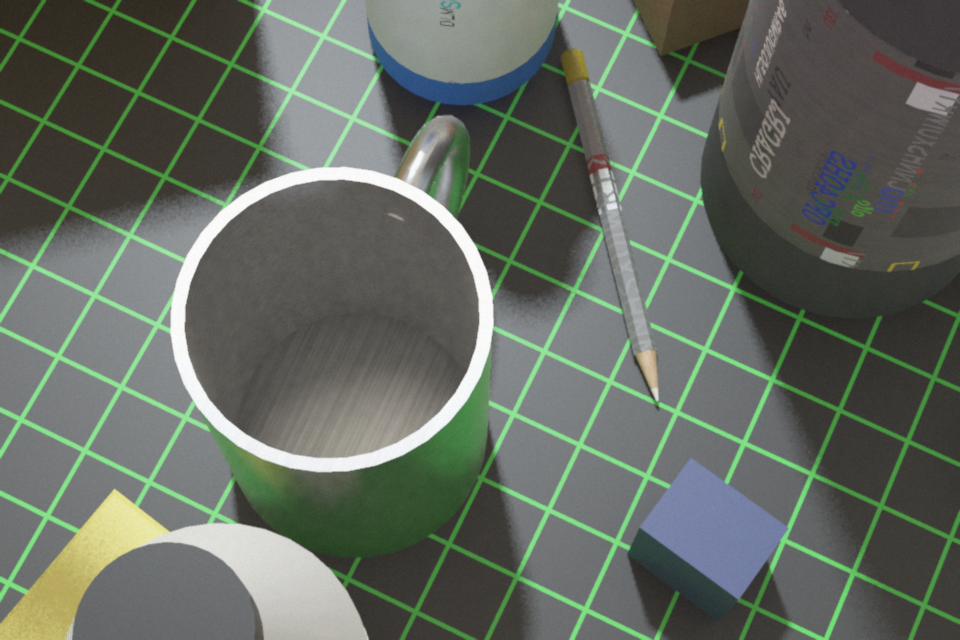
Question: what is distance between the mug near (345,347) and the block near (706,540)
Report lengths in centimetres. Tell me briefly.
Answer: About 12.2 centimeters.

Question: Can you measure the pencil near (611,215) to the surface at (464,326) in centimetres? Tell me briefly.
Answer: approx 7.8 centimeters

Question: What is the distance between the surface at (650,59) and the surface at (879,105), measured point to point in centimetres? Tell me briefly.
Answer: About 15.7 centimeters apart.

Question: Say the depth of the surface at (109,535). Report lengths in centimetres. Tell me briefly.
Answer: About 44.2 centimeters.

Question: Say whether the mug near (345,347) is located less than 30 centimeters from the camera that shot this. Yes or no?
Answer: No.

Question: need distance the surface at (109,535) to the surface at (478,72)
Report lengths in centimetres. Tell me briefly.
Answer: 17.4 centimeters

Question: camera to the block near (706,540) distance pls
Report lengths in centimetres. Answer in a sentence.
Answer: It's roughly 44.6 centimeters from the lens.

